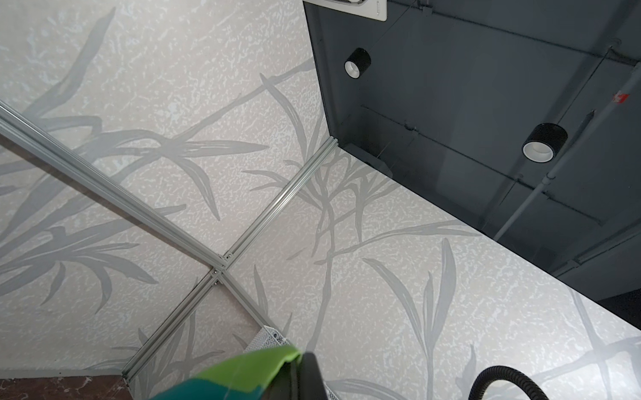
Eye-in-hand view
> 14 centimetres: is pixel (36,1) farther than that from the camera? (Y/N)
Y
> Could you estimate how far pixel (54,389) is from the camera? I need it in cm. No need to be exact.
approx. 56 centimetres
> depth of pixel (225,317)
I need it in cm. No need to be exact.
approx. 85 centimetres
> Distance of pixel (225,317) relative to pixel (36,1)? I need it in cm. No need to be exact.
approx. 77 centimetres
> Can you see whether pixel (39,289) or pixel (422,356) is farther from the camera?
pixel (422,356)
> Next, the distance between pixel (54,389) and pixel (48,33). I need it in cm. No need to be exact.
approx. 65 centimetres
